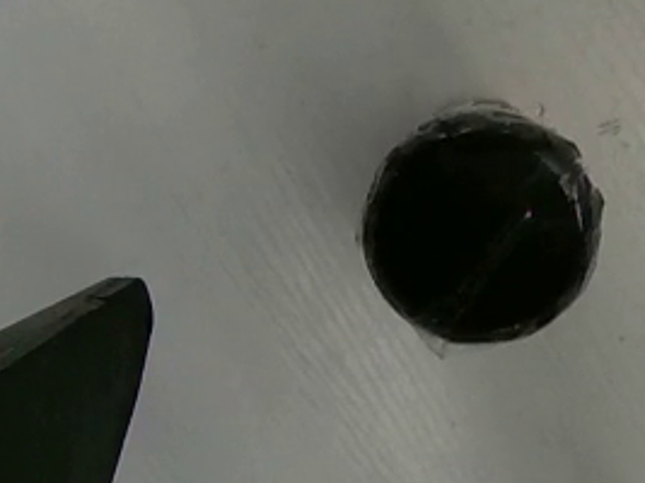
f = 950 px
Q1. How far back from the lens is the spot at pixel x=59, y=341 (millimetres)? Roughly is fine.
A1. Somewhere near 125 millimeters.

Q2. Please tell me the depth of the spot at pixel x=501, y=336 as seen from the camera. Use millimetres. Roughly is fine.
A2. About 155 millimeters.

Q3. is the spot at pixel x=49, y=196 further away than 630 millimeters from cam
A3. no

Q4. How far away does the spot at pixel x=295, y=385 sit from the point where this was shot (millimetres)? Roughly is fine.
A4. The camera is 281 millimeters from the spot at pixel x=295, y=385.

